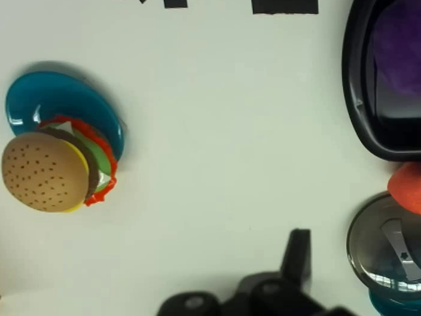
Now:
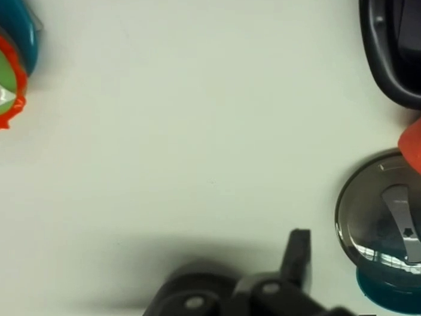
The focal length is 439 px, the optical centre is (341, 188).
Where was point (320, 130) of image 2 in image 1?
[329, 182]
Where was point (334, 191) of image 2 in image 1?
[344, 229]
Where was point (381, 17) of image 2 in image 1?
[360, 100]
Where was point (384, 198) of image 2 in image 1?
[383, 230]
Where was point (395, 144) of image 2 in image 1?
[385, 188]
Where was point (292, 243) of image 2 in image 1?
on the gripper
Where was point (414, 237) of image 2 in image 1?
[410, 260]
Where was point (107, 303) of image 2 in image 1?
out of view
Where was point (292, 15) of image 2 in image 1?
[299, 103]
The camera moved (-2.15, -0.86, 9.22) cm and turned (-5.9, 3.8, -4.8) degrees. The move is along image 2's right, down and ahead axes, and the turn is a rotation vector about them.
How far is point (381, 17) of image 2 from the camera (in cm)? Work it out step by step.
Match in image 1: (360, 100)
Lens distortion: small
Corrected for the turn = (360, 100) rotated by (5.9, -3.8, 4.8) degrees = (340, 53)
Parallax in x = 340 - 381 = -41 px
Pixels from centre = 340 - 341 = -1 px
Depth = (focal length * move right - pixels from centre * move ahead) / parallax = (439 * (-2.15) - (-1) * 9.22) / (-41) = (-943.85 - (-9.22)) / (-41) = -934.63 / (-41) = 22.8 cm
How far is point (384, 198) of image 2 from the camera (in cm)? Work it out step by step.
Match in image 1: (383, 230)
Lens distortion: small
Corrected for the turn = (383, 230) rotated by (5.9, -3.8, 4.8) degrees = (352, 187)
Parallax in x = 352 - 384 = -32 px
Pixels from centre = 352 - 341 = 11 px
Depth = (focal length * move right - pixels from centre * move ahead) / parallax = (439 * (-2.15) - 11 * 9.22) / (-32) = (-943.85 - 101.42) / (-32) = -1045.27 / (-32) = 32.7 cm
